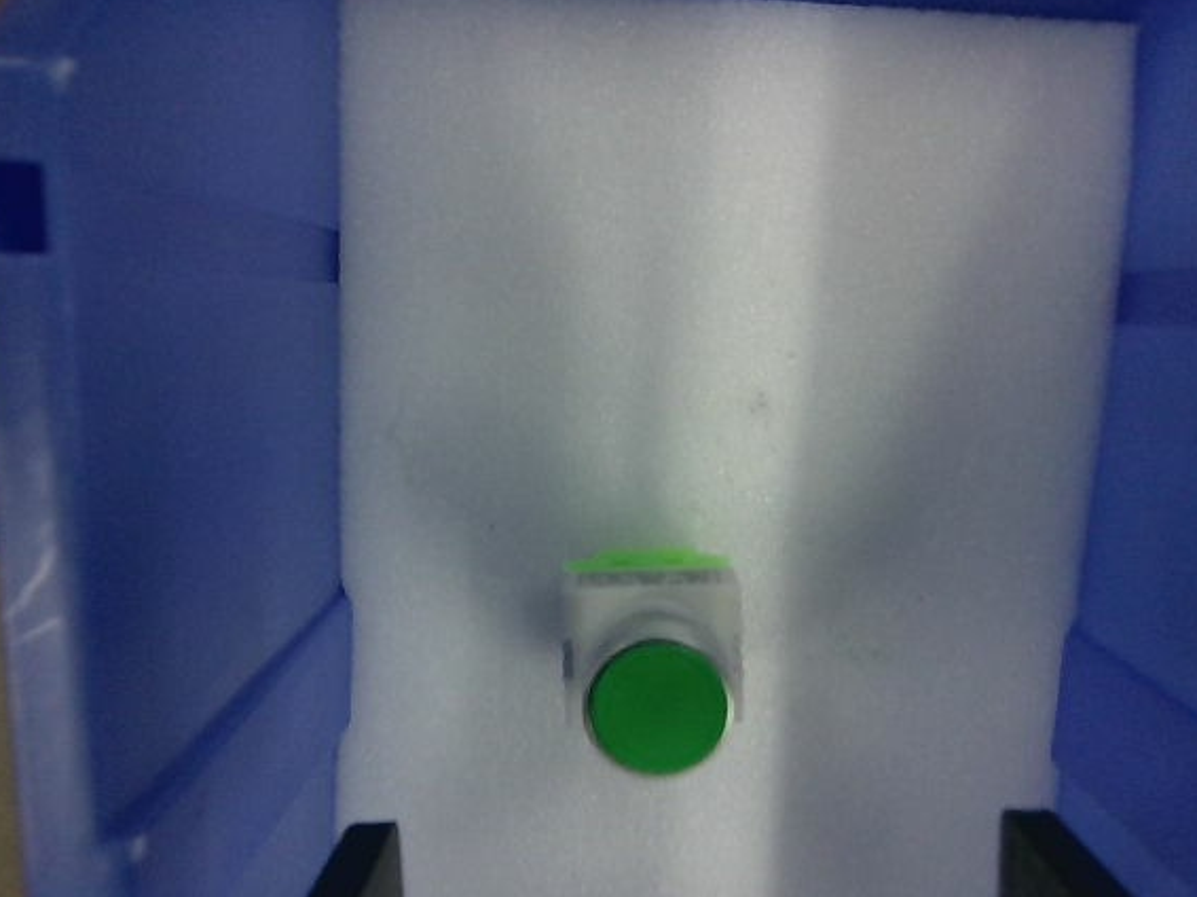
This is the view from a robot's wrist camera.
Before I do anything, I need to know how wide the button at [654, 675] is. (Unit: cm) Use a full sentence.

The button at [654, 675] is approximately 2.7 cm in width.

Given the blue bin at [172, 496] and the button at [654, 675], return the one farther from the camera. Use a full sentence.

Of the blue bin at [172, 496] and the button at [654, 675], the one sitting further away is the button.

